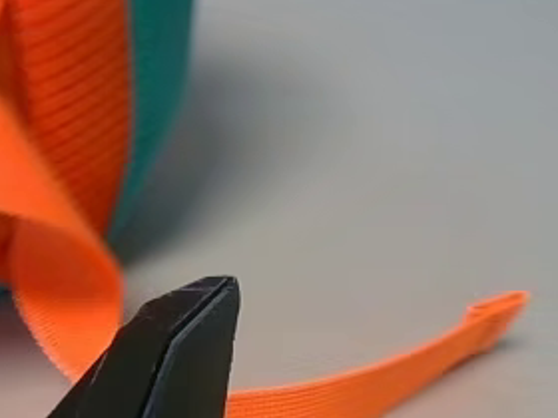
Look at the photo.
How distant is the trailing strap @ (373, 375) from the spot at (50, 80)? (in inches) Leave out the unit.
3.8
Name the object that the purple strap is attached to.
There is no purple strap in view; the strap is orange.
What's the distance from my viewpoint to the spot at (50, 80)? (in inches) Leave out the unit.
6.8
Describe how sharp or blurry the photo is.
Soft and somewhat blurry
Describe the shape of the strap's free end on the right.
Narrow, with a folded-over tip
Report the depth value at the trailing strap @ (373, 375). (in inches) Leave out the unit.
7.3
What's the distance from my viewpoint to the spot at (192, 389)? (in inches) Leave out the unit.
3.9
